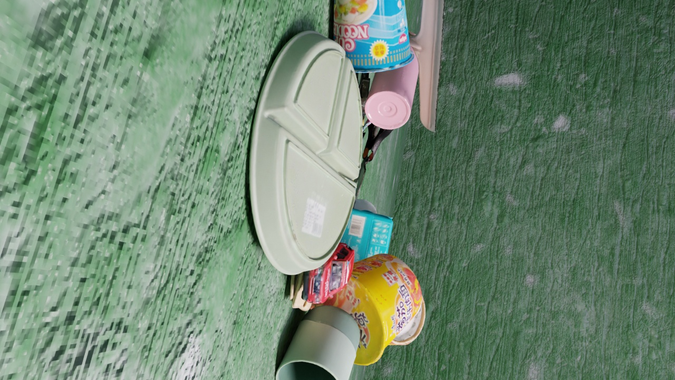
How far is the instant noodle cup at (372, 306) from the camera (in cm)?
68.7
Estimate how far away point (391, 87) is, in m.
0.717
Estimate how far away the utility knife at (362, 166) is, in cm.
89.5
